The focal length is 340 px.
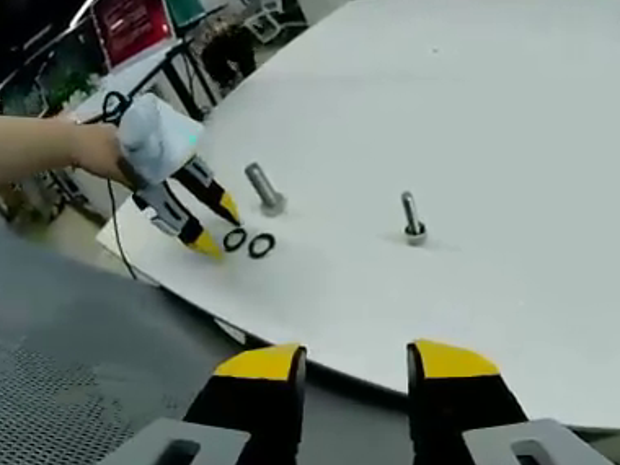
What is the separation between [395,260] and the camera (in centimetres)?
32.1

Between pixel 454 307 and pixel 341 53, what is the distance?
2.206 feet

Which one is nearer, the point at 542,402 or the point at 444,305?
the point at 542,402

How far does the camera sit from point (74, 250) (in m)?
2.613

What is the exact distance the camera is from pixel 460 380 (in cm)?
8.1

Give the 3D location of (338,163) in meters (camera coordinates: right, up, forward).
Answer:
(0.038, 0.091, 0.450)

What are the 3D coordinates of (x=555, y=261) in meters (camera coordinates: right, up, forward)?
(0.213, -0.032, 0.247)

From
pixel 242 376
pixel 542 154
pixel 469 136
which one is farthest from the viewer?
pixel 469 136

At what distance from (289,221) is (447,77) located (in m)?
0.359

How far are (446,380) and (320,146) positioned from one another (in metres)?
0.444

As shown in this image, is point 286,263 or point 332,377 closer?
point 332,377

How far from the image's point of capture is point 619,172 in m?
0.261

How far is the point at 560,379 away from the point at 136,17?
1.045 meters

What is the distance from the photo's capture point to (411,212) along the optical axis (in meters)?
0.307

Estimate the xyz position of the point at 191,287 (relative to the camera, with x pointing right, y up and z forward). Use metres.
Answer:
(-0.145, -0.070, 0.403)

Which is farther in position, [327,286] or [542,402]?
[327,286]

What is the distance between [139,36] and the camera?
2.351ft

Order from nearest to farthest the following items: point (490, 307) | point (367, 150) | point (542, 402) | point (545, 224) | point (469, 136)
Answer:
1. point (542, 402)
2. point (490, 307)
3. point (545, 224)
4. point (469, 136)
5. point (367, 150)

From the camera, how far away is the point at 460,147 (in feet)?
1.252

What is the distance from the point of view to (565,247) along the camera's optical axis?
0.250 meters

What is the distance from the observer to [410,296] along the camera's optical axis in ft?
0.952

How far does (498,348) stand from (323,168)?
31.3 cm

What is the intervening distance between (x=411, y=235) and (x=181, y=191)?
408 millimetres
